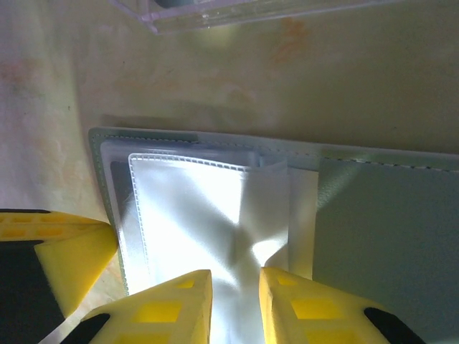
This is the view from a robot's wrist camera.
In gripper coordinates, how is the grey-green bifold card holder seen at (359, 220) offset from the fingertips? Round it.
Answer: right 0.03 metres, up 0.03 metres, back 0.01 metres
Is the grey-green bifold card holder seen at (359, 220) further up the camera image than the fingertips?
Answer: yes
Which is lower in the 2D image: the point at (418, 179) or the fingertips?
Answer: the fingertips
